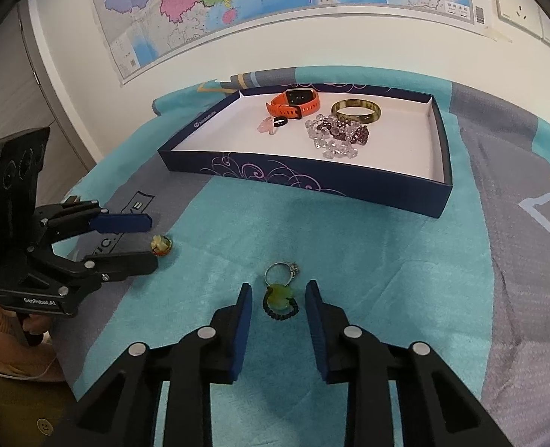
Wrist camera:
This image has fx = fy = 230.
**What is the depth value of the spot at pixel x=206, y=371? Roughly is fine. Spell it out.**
Sixty-two millimetres

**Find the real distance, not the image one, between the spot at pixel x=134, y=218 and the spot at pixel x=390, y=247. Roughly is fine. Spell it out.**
Two hundred five millimetres

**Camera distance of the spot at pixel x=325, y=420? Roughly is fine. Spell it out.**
Seventy-eight millimetres

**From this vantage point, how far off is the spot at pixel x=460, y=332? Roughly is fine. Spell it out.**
Eighty-four millimetres

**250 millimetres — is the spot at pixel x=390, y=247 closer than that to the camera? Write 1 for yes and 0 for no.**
1

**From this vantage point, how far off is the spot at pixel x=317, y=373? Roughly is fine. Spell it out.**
Ninety-five millimetres

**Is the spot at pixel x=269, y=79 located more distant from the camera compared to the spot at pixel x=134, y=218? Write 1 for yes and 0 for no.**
1

